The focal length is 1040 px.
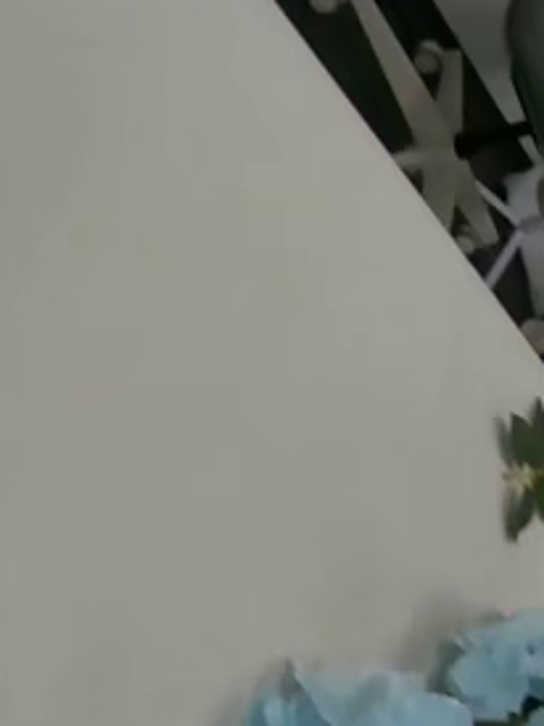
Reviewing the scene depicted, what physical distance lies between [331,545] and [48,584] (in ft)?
0.663

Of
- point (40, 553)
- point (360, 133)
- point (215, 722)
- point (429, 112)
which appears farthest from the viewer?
point (429, 112)

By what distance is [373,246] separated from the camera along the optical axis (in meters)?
0.638

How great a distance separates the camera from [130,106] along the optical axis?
47.7 cm

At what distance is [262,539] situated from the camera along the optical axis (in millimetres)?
511

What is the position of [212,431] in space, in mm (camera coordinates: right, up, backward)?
(-28, -33, -491)

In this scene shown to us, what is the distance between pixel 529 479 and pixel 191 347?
37.7cm

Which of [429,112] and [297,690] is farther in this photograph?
[429,112]

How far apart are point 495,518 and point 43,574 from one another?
414 mm

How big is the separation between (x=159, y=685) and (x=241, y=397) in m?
0.149

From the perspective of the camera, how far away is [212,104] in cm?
52.7

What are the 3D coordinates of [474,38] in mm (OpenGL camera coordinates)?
(456, 734, -2525)

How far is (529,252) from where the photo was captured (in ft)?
8.887

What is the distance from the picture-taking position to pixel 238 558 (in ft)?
1.619

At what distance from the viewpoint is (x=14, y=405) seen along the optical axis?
397mm

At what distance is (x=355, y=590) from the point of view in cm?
57.2

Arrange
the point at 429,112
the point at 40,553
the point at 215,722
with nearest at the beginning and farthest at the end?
the point at 40,553 < the point at 215,722 < the point at 429,112

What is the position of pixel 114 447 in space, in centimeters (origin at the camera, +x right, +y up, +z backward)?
(-6.7, -3.6, -43.7)

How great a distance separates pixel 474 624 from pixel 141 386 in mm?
338

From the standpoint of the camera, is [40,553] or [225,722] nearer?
[40,553]

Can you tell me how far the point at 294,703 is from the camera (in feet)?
1.594

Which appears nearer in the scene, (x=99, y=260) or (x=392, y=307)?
(x=99, y=260)

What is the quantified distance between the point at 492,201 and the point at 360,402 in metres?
1.998
